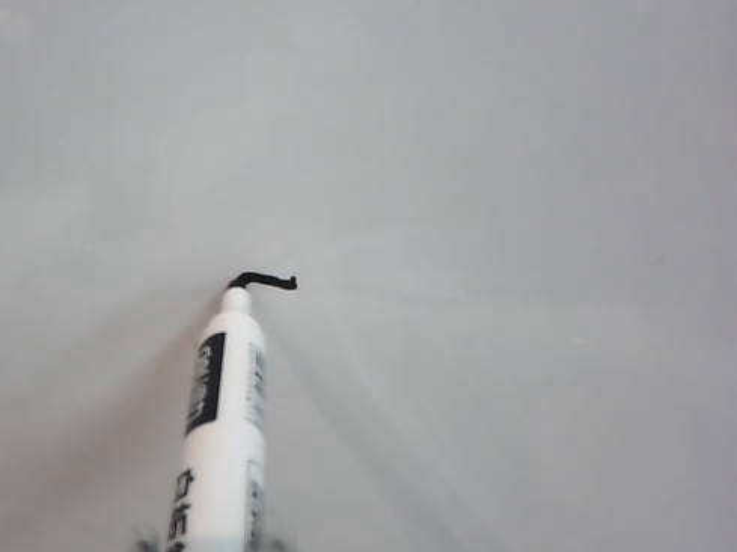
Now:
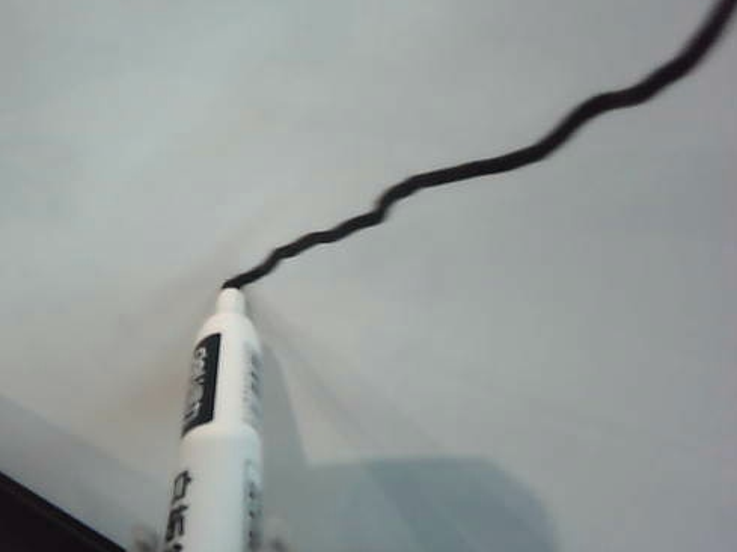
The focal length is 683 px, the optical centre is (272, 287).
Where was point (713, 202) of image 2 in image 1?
hidden
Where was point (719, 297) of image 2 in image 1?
hidden
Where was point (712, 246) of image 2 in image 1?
hidden
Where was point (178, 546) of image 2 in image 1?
on the gripper
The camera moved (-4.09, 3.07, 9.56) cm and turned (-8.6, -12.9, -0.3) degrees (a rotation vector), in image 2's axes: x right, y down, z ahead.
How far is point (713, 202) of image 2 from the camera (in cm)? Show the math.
Same point in image 1: hidden, so can't triangulate
Depth by eye ~ 10.8 cm
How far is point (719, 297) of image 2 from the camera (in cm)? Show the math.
Same point in image 1: hidden, so can't triangulate
Depth by eye ~ 11.4 cm
